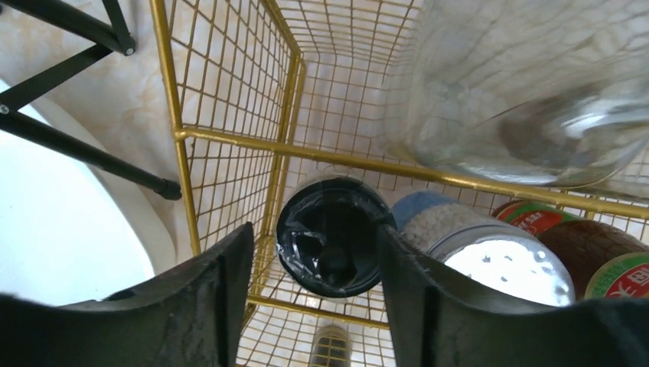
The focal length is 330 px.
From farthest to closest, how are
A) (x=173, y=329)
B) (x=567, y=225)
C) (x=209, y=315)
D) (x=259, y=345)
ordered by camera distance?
(x=259, y=345) → (x=567, y=225) → (x=209, y=315) → (x=173, y=329)

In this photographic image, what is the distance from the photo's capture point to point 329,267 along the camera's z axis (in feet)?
0.467

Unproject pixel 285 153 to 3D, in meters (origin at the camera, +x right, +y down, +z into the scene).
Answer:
(-0.013, -0.011, 0.108)

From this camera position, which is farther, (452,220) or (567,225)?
(567,225)

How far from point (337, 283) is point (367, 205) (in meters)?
0.037

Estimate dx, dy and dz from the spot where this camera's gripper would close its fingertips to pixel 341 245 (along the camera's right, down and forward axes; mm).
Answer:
(12, 6, 0)

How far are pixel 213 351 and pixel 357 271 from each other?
0.074 meters

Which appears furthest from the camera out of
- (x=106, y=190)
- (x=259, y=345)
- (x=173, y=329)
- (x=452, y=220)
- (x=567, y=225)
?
(x=259, y=345)

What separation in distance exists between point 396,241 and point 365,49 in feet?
0.708

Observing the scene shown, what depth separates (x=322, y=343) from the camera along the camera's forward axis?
0.310 meters

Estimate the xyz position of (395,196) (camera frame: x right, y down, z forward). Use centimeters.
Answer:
(6.4, 0.9, 30.2)

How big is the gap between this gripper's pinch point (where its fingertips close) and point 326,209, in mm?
11

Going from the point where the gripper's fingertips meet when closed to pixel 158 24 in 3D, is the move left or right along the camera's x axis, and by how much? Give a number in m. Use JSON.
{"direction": "left", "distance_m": 0.042}

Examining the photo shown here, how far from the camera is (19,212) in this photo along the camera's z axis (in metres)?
0.339

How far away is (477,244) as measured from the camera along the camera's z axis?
116 millimetres

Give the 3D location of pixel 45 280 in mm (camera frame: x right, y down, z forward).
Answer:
(-296, 100, 346)

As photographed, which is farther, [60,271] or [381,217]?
[60,271]

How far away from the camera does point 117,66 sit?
316 millimetres

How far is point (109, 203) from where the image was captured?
0.247 m

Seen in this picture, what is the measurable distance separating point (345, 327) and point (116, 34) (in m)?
0.333

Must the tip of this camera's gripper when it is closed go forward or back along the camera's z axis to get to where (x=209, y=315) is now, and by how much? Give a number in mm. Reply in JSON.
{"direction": "back", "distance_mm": 63}

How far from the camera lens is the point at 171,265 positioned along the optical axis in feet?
0.975

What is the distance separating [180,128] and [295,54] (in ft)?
0.564

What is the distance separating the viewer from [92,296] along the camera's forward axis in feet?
1.125

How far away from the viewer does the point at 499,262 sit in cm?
11.7

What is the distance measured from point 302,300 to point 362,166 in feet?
0.825

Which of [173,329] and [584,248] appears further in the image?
[584,248]
